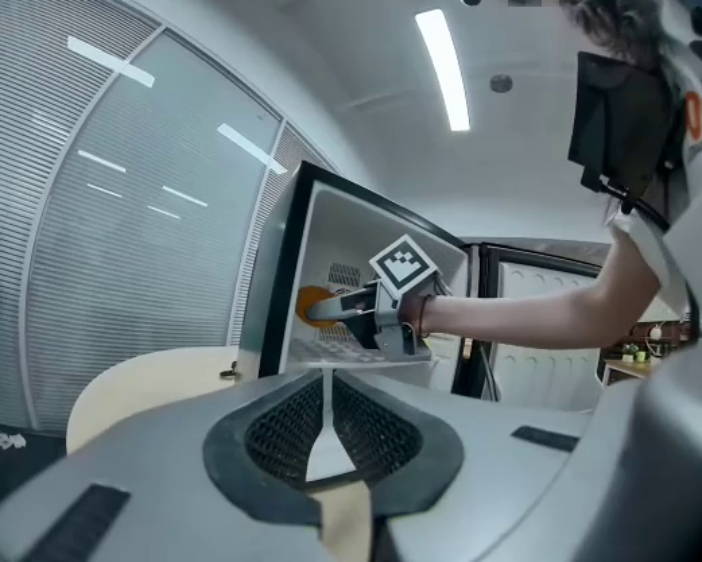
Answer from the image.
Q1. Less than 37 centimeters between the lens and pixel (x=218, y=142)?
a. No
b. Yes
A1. a

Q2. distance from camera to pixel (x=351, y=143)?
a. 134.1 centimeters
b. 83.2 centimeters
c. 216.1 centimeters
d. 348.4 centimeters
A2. c

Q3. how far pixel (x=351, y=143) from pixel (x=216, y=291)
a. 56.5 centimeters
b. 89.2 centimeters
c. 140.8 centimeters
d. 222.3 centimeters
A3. d

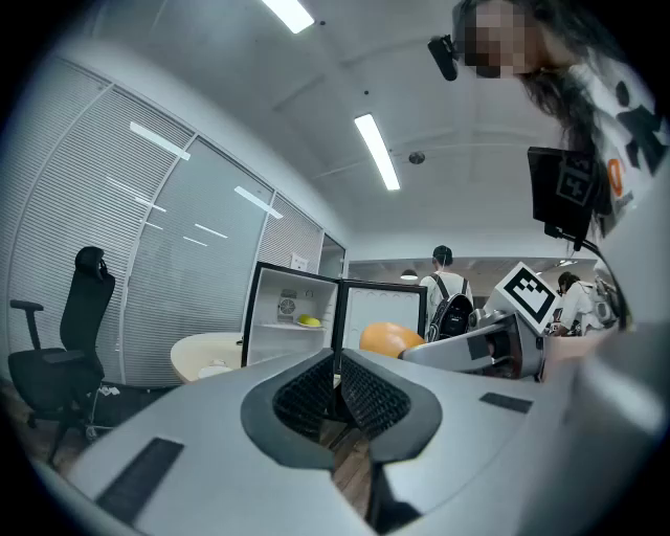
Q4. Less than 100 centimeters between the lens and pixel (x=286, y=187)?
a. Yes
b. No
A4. b

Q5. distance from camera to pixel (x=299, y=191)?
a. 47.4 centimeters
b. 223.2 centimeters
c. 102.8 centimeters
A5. b

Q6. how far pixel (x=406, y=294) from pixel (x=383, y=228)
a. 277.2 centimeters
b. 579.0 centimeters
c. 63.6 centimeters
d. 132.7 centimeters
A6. a

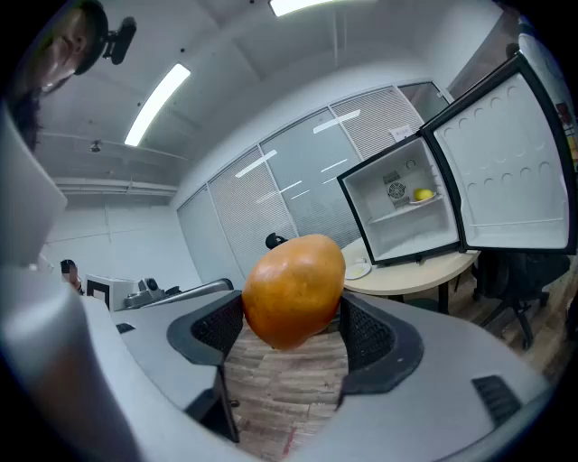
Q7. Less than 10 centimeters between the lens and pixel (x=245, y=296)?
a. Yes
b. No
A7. a

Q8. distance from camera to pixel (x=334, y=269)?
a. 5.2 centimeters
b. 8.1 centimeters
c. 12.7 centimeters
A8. b

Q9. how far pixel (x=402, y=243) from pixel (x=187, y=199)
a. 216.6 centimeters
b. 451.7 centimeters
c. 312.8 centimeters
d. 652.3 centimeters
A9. c

